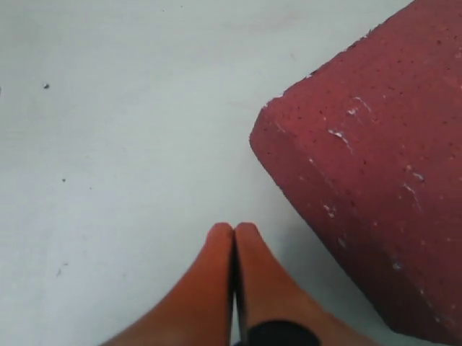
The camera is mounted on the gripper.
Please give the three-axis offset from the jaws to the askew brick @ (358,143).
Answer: Move 2.1in to the right, 1.0in up and 1.6in forward.
